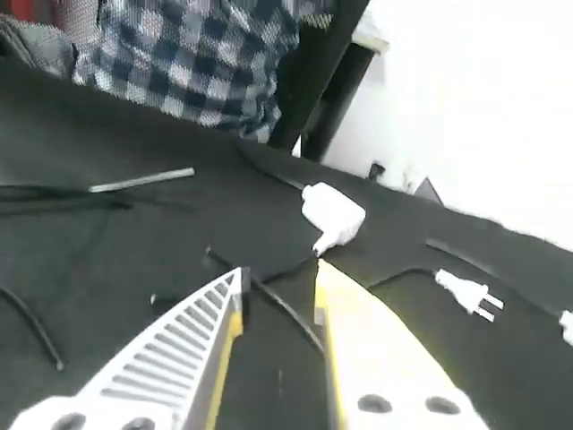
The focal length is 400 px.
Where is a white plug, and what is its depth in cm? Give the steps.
Pixel: (327, 208)
Edges: (310, 221), (361, 207)
Apparent size = √((361 − 310)² + (221 − 207)²) = 53 px
Physical size ≈ 4.3 cm
Distance from the camera = focal length × physical size ÷ apparent size = 400 × 4.3 ÷ 53 = 32.5 cm
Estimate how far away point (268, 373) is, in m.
0.21
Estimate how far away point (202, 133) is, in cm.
39.8
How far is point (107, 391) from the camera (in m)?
0.08
